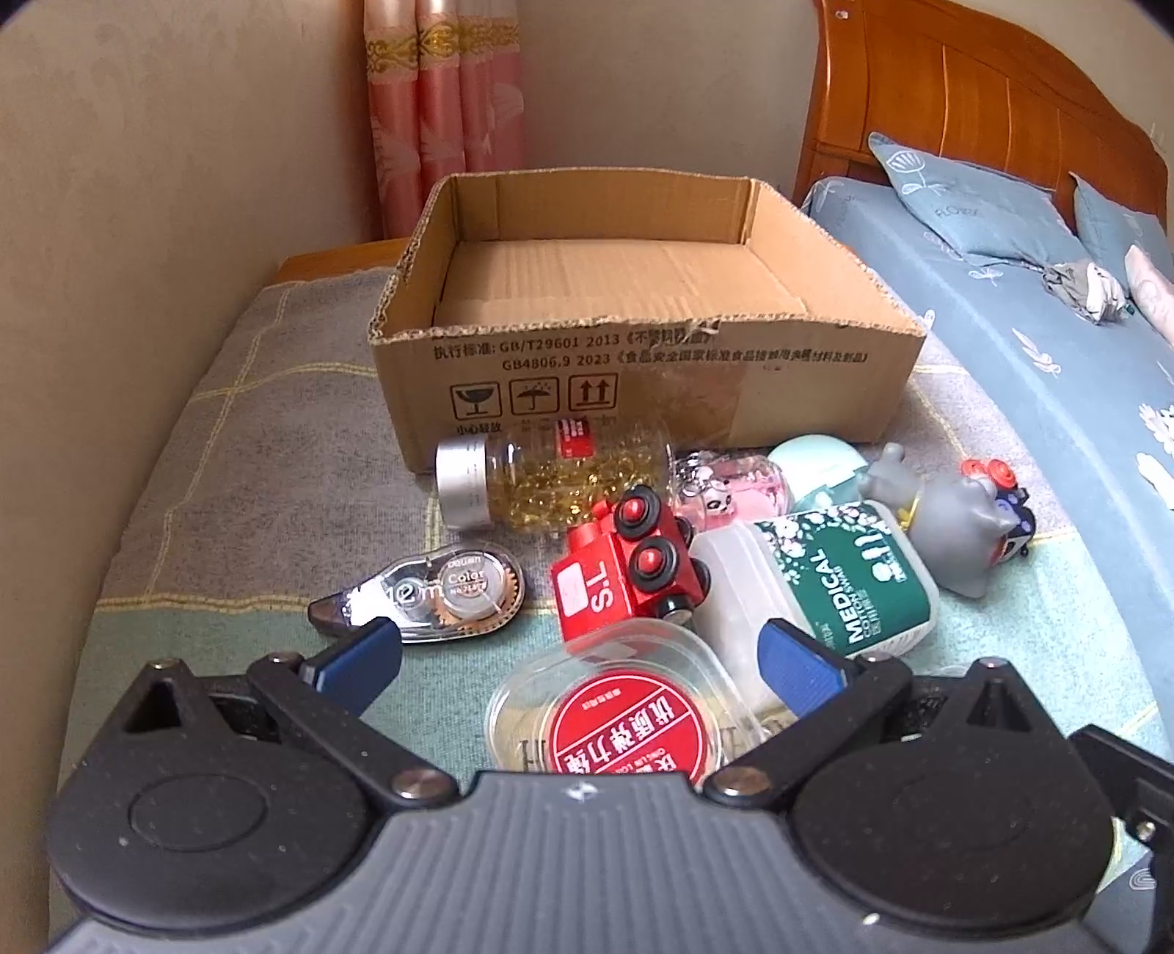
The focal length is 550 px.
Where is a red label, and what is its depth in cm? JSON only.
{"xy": [625, 720], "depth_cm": 14.4}
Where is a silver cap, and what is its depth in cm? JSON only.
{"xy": [462, 488], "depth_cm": 20.6}
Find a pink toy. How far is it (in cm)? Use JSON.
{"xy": [715, 488], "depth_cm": 21.9}
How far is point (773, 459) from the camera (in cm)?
24.3
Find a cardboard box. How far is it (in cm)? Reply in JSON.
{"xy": [548, 293], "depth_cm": 33.9}
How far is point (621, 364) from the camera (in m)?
0.216
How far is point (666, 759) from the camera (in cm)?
13.6
